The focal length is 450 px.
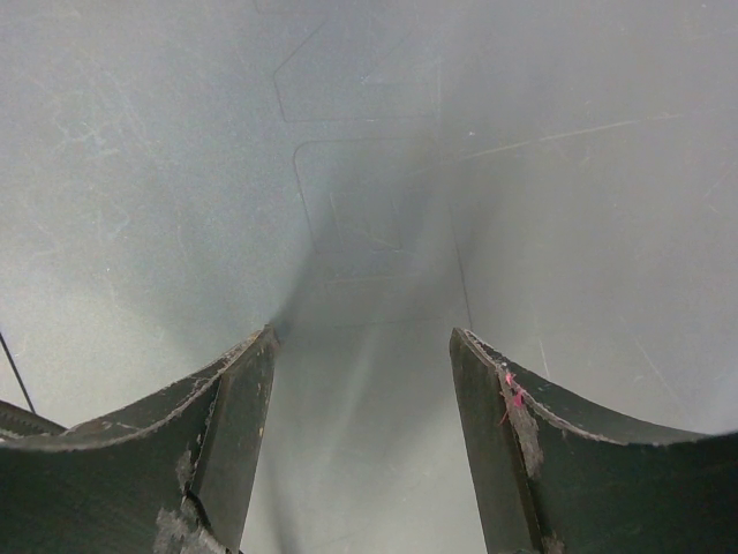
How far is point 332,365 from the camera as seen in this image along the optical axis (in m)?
0.156

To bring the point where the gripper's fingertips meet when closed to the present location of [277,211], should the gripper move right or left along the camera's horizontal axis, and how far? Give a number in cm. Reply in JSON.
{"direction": "left", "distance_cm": 2.5}

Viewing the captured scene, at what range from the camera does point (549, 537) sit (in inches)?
2.87

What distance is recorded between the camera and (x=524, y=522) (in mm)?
83

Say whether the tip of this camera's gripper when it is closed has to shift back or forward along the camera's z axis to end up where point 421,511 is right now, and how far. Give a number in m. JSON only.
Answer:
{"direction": "forward", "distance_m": 0.031}

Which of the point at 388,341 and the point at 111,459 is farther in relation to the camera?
the point at 388,341

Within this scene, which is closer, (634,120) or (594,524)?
(594,524)

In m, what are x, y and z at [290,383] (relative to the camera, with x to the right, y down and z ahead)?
(-0.026, 0.036, 0.155)

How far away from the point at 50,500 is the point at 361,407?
0.120m

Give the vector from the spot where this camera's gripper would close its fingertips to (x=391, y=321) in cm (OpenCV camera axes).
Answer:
(1.0, -0.6, 0.5)

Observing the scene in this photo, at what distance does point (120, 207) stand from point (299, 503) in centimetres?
12.2

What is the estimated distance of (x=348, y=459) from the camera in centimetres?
16.8

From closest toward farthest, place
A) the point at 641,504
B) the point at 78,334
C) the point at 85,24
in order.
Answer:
1. the point at 641,504
2. the point at 85,24
3. the point at 78,334

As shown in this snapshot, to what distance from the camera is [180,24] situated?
11.9 centimetres

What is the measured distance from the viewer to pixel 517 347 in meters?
0.165

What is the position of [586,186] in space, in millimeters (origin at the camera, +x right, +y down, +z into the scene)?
(73, -30, 148)

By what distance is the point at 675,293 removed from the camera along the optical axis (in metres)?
0.167

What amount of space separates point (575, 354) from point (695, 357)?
54 millimetres

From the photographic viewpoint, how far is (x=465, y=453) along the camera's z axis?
17.6 cm

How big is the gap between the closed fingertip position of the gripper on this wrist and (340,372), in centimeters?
1.6

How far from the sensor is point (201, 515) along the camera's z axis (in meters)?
0.086

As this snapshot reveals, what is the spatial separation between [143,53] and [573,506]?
141mm

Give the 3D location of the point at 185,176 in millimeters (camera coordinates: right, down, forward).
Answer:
(-53, -30, 130)

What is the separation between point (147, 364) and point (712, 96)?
0.201 m

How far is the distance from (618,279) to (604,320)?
1.6 cm

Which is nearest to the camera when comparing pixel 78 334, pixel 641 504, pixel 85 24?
pixel 641 504
